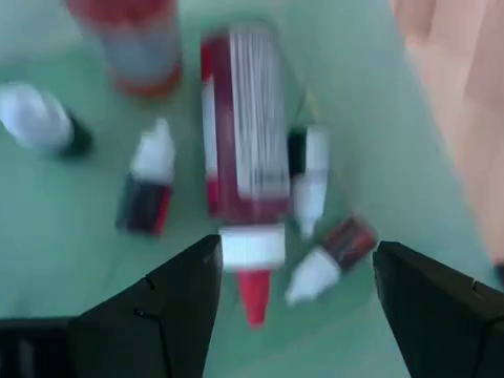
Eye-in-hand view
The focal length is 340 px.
1. How much farther forward along the tool axis is the red bottle at (x=240, y=63) than the fingertips? Measure in inches.
roughly 1.7 inches
2. Q: in the gripper frame, how should the end effector translate to align with the red bottle at (x=240, y=63)? Measure in inches.
left: 0.9 inches, up: 2.3 inches
